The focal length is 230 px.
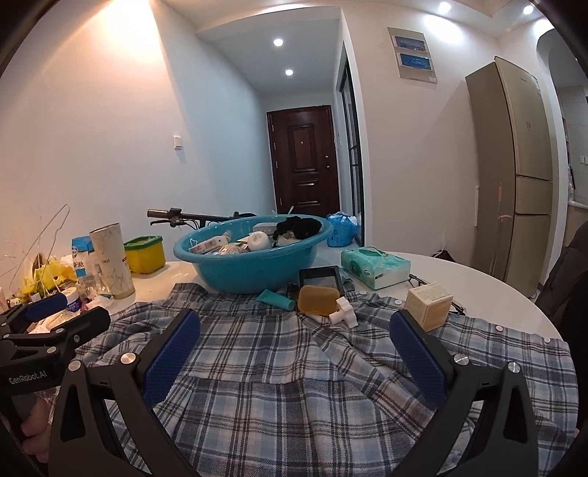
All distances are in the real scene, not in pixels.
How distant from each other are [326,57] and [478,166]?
2158 millimetres

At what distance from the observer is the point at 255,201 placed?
2.993m

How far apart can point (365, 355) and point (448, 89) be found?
191.1cm

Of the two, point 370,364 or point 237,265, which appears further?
point 237,265

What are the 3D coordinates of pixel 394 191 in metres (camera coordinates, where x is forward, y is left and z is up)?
(1.437, -0.709, 0.375)

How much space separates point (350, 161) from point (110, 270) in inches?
118.77

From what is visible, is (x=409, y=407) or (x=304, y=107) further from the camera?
(x=304, y=107)

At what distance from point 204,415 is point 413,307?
0.898 ft

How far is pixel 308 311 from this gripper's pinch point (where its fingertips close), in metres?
0.200

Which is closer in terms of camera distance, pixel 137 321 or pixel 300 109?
pixel 137 321

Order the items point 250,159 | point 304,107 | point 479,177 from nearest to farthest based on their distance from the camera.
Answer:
point 479,177, point 250,159, point 304,107

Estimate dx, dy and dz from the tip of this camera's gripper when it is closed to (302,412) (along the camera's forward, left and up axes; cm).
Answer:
(4.0, -0.8, -12.0)

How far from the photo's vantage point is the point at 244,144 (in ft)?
8.543

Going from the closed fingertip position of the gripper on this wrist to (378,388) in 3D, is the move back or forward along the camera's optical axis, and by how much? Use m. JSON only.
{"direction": "forward", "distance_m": 0.050}

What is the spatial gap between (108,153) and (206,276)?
89.3 centimetres

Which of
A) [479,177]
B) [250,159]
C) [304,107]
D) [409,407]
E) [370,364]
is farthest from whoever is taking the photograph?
[304,107]

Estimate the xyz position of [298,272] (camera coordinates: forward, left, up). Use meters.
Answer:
(0.411, -0.010, -0.051)

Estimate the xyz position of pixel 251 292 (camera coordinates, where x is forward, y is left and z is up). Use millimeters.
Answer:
(400, 76, -87)

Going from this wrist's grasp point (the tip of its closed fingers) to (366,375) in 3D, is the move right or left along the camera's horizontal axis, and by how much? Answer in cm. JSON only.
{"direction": "right", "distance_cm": 7.5}

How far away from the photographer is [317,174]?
399.6cm

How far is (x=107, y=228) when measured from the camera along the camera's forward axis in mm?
361

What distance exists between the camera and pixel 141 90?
821 mm

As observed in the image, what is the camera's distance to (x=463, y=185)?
1.325 metres

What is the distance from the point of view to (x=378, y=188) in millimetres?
1448

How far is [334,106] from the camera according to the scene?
3193 millimetres

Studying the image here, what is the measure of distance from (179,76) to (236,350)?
69.96 inches

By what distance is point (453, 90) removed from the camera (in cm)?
108.3
